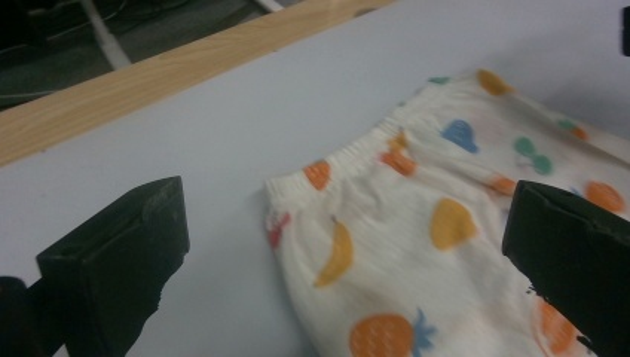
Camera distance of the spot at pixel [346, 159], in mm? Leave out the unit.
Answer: 207
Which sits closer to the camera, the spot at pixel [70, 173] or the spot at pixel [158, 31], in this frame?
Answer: spot at pixel [70, 173]
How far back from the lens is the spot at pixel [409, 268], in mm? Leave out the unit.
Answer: 172
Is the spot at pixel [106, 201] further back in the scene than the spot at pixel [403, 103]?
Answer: Nope.
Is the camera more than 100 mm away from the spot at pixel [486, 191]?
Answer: Yep.
